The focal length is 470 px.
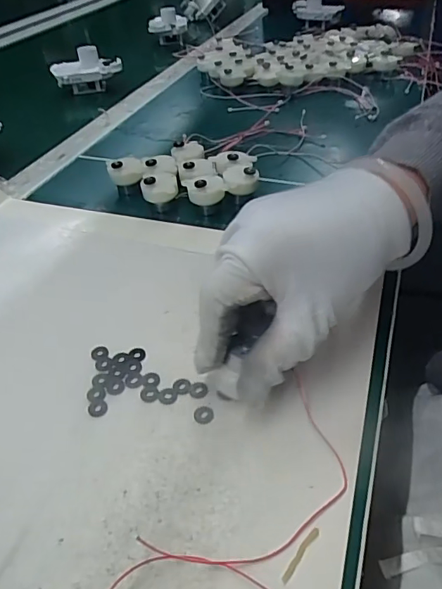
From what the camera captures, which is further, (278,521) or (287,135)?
(287,135)

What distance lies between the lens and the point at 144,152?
1.749 ft

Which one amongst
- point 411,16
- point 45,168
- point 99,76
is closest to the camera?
point 45,168

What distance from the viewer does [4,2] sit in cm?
131.7

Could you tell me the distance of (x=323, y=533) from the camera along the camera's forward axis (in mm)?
213

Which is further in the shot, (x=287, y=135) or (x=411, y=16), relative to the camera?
(x=411, y=16)

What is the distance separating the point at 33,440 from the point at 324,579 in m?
0.161

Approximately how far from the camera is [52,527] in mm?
219

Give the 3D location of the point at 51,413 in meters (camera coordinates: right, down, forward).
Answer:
(-0.097, 0.068, 0.266)

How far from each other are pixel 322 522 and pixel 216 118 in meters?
0.495

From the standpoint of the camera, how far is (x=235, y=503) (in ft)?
0.737

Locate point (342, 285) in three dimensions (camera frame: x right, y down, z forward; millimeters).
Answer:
(62, -5, 238)

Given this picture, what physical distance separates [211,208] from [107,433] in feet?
0.736

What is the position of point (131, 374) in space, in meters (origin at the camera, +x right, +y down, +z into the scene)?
(-0.054, 0.049, 0.284)

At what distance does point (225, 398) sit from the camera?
265 mm

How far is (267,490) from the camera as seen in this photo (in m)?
0.229

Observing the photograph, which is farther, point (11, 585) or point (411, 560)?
point (411, 560)

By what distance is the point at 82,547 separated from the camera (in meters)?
0.213

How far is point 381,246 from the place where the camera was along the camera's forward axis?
0.249 metres

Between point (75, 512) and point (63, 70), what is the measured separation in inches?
23.94

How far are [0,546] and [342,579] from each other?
15.3 centimetres

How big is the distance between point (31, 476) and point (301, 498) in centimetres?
13.6

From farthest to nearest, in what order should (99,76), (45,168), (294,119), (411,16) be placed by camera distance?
(411,16)
(99,76)
(294,119)
(45,168)
